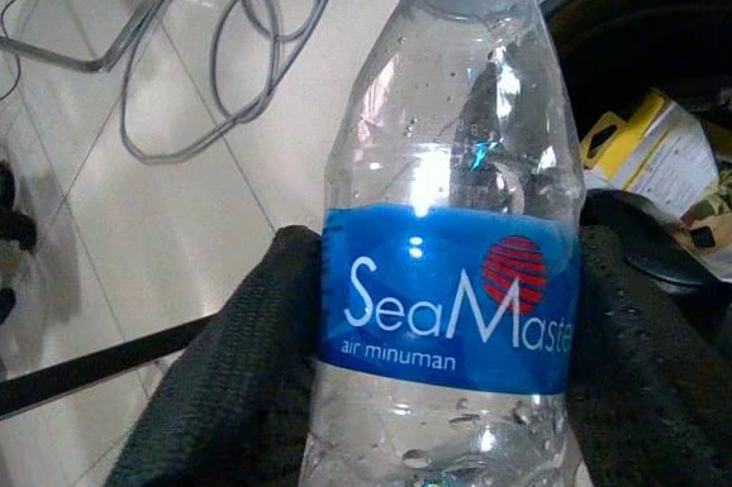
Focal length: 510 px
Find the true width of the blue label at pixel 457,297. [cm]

2.4 cm

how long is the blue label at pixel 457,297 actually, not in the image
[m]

0.039 m

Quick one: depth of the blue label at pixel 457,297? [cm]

7.0 cm

